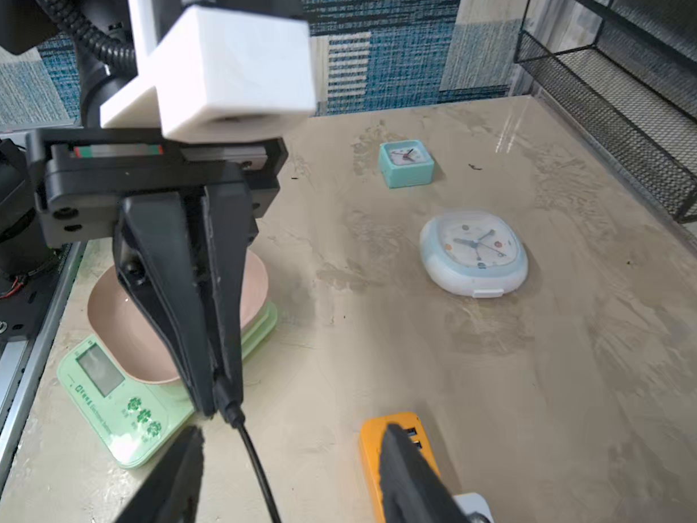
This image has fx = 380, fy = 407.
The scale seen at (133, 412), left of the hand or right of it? Left.
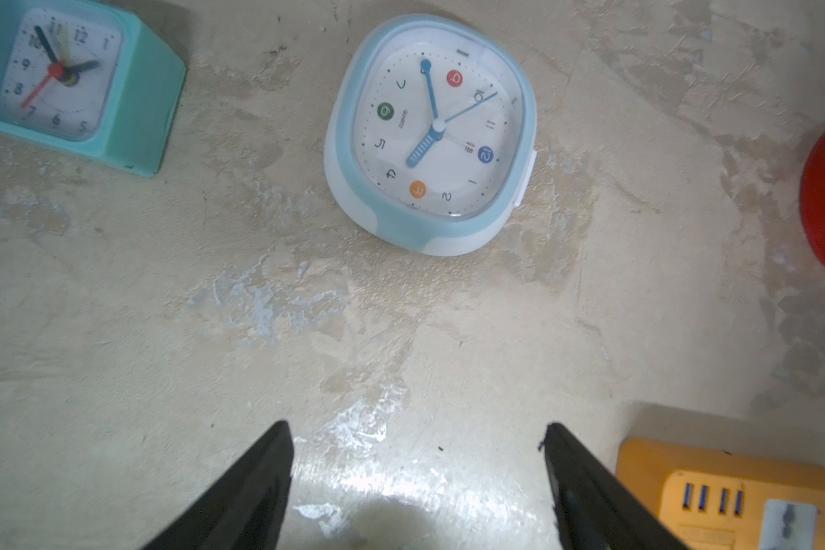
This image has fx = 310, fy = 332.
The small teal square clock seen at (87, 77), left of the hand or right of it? Left.
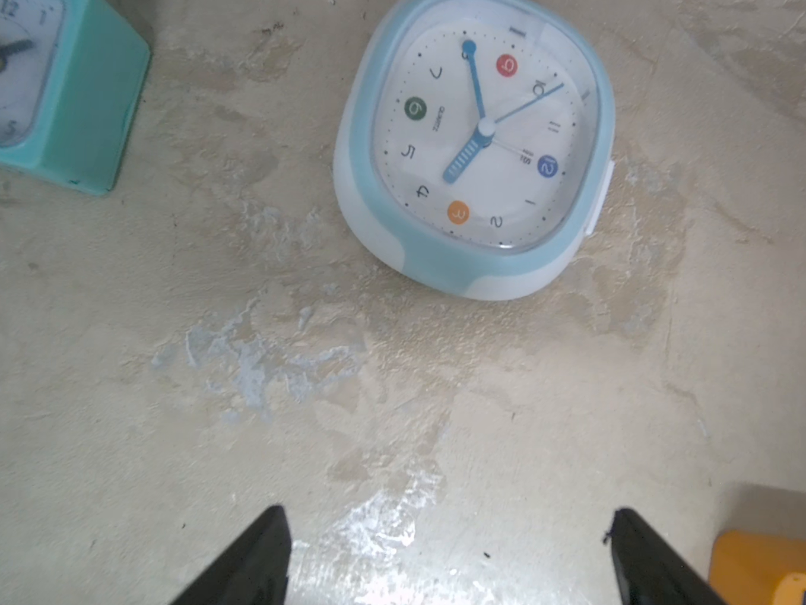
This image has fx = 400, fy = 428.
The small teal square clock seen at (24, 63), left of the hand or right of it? Left.
